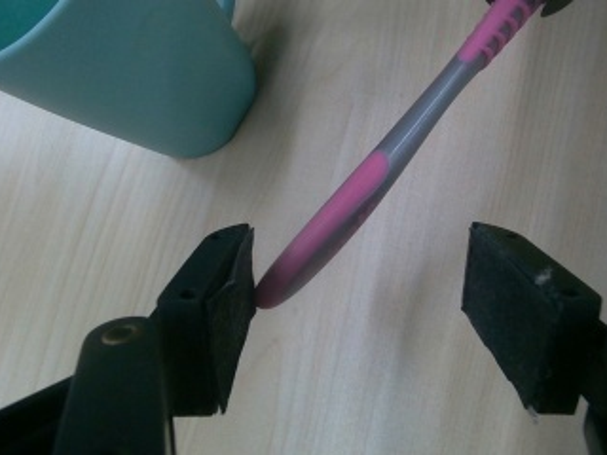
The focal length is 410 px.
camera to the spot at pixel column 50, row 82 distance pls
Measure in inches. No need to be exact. about 5 in
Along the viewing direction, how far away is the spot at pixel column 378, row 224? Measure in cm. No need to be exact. about 18 cm
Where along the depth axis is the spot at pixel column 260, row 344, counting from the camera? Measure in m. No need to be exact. about 0.19 m
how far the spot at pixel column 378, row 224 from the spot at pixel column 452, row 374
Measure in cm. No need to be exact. about 7 cm
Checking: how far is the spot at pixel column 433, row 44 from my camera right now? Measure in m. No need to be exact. about 0.18 m
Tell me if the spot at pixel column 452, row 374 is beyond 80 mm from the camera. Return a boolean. true
